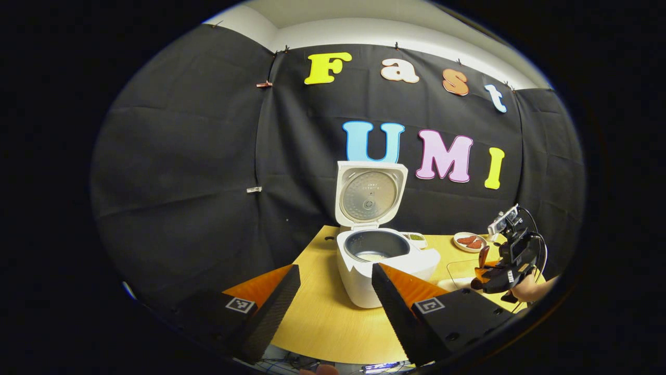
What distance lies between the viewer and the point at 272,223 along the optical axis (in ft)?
3.205

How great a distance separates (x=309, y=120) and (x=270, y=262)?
1079 mm

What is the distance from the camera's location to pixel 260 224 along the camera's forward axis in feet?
3.133

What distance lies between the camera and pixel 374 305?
317 mm

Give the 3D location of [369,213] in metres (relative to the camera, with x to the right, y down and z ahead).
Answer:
(0.121, 0.085, 0.566)

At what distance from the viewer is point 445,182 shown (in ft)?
2.522

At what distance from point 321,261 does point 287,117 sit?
857mm

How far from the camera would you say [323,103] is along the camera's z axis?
81.0 cm

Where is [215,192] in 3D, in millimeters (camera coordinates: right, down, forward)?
(-555, 3, 630)

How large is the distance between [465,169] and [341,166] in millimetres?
755

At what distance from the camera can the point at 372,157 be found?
2.775 ft

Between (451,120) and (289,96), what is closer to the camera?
(451,120)

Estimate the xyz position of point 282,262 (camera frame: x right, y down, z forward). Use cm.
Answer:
(-35.9, 55.4, 102.1)

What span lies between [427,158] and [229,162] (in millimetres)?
1029

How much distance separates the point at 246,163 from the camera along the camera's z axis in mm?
819

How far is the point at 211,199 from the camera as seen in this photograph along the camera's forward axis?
612mm

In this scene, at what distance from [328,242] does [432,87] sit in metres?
1.151

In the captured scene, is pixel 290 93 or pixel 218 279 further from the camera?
pixel 290 93

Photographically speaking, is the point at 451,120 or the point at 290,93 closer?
the point at 451,120

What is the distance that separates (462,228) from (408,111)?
32.62 inches

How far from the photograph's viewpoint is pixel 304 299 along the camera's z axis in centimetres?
36.8
